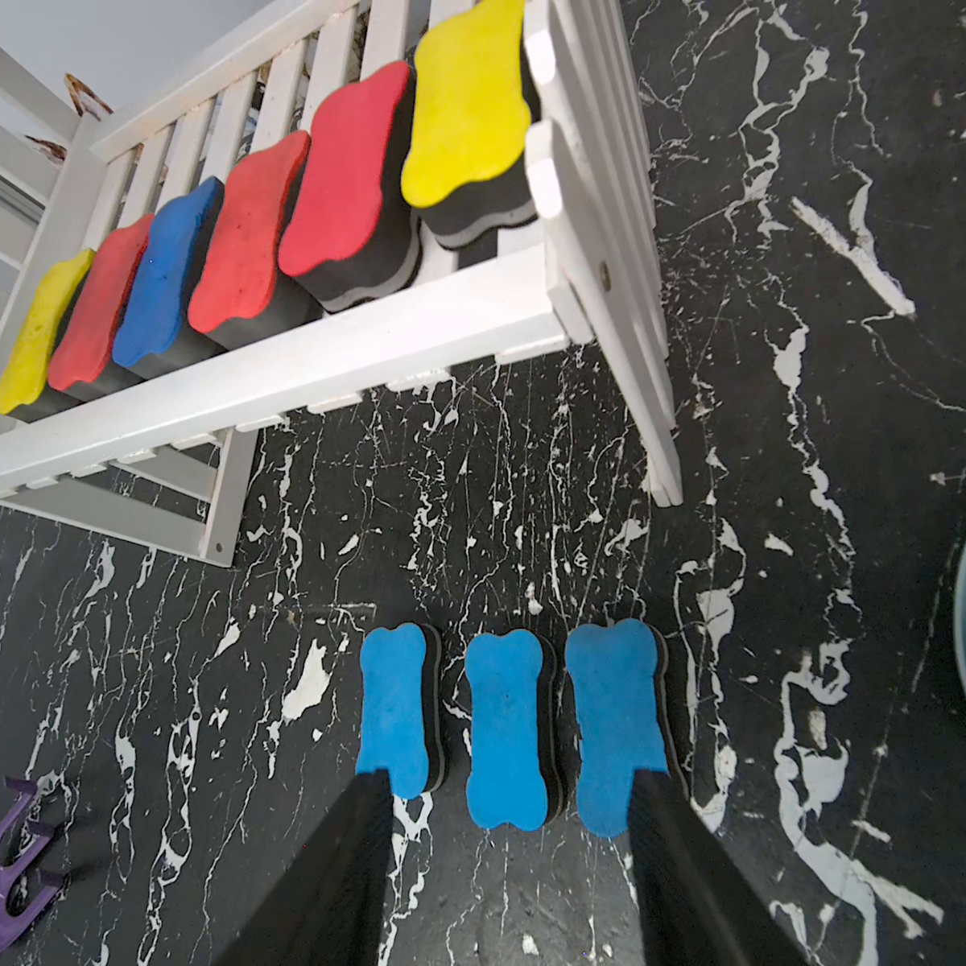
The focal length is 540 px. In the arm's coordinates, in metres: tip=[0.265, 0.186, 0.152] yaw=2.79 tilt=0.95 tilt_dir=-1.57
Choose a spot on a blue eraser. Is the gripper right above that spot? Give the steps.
Blue eraser: at (617, 658)
Going straight down, the gripper lands at: (669, 767)
Gap right in the image: about -0.013 m
Gap up in the image: about 0.037 m
Image right, in the arm's axes = (cos(yaw), sin(yaw)) = (cos(2.79), sin(2.79)) = (-0.939, 0.344)
Image up, in the arm's axes = (-sin(yaw), cos(yaw)) = (-0.344, -0.939)
Move = gap right * image right + gap up * image up = -0.013 * (-0.939, 0.344) + 0.037 * (-0.344, -0.939) = (-0.001, -0.039) m
Goal = tip + move = (0.265, 0.186) + (-0.001, -0.039) = (0.264, 0.147) m
Distance to move = sqrt((-0.001)^2 + (-0.039)^2) = 0.039 m
Lined up (within 0.02 m)? 0.039 >= 0.02, so no
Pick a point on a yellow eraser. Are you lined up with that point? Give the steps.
Yellow eraser: at (22, 384)
Going straight down, the gripper lands at: (669, 767)
Gap right in the image: about -0.209 m
Gap up in the image: about 0.128 m
Image right, in the arm's axes = (cos(yaw), sin(yaw)) = (cos(2.79), sin(2.79)) = (-0.939, 0.344)
Image up, in the arm's axes = (-sin(yaw), cos(yaw)) = (-0.344, -0.939)
Move = gap right * image right + gap up * image up = -0.209 * (-0.939, 0.344) + 0.128 * (-0.344, -0.939) = (0.152, -0.192) m
Goal = tip + move = (0.265, 0.186) + (0.152, -0.192) = (0.417, -0.006) m
Distance to move = sqrt(0.152^2 + (-0.192)^2) = 0.245 m
Lined up (within 0.02 m)? 0.245 >= 0.02, so no
